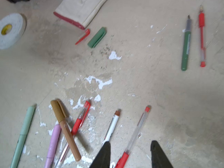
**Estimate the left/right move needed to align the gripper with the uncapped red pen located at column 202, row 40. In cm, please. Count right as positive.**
+14.5

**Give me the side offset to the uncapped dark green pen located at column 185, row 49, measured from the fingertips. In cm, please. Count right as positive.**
+11.1

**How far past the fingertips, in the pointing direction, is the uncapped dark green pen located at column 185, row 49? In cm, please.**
17.3

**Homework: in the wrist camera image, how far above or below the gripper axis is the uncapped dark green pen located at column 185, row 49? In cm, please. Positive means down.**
-4.0

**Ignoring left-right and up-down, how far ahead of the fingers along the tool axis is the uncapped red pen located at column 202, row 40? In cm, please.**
18.4

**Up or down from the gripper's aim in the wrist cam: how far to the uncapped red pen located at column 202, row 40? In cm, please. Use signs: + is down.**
-5.4

